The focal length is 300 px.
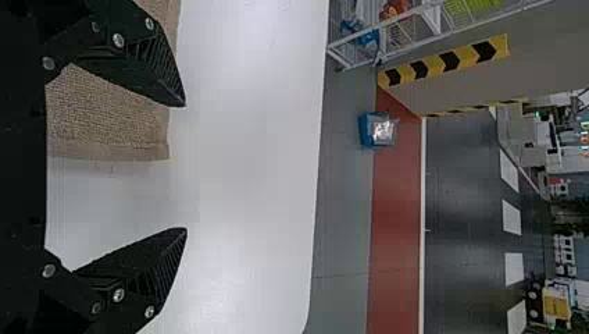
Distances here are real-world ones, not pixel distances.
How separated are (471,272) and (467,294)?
0.316 m

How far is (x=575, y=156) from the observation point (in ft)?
29.821

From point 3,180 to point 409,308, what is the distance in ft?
8.808

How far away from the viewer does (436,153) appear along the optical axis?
10.019 ft

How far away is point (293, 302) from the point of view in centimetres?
31.9

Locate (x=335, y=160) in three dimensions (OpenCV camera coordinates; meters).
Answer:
(0.212, -0.029, 1.767)

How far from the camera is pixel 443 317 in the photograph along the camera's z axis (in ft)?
9.414

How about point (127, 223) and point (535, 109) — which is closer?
point (127, 223)

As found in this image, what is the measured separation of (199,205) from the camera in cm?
25.2

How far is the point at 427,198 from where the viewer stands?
2771mm

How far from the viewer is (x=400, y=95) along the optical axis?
233.8 cm

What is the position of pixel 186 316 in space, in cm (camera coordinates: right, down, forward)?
(-8.9, 11.9, 23.6)

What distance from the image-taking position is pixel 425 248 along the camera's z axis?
266.5 cm

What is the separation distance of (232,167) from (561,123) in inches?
433.84

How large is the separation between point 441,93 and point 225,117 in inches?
91.16

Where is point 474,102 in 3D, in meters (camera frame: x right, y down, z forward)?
(1.351, -0.489, 2.310)

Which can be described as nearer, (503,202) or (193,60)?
(193,60)

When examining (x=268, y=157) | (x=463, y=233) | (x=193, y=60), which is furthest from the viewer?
(x=463, y=233)

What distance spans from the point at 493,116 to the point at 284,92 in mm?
6313

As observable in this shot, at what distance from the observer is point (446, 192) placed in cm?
319.9

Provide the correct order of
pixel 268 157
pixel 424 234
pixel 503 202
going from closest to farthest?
pixel 268 157 < pixel 424 234 < pixel 503 202

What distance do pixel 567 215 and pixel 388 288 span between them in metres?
11.593

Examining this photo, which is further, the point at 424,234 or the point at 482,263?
the point at 482,263
